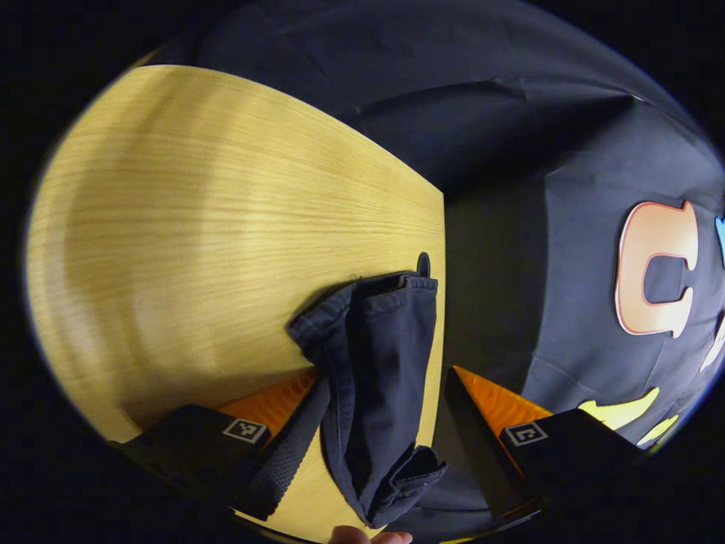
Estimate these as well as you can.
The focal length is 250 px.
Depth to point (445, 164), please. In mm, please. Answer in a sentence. Point (445, 164) sits 373 mm from the camera.
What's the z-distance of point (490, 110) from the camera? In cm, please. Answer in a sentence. The distance between the lens and point (490, 110) is 27.9 cm.
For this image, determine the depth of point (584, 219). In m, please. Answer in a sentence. The distance from the camera to point (584, 219) is 0.240 m.
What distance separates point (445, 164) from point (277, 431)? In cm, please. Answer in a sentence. distance from point (445, 164) to point (277, 431) is roughly 45.5 cm
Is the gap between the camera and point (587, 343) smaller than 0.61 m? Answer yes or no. Yes
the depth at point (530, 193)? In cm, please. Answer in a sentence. The camera is separated from point (530, 193) by 28.7 cm.
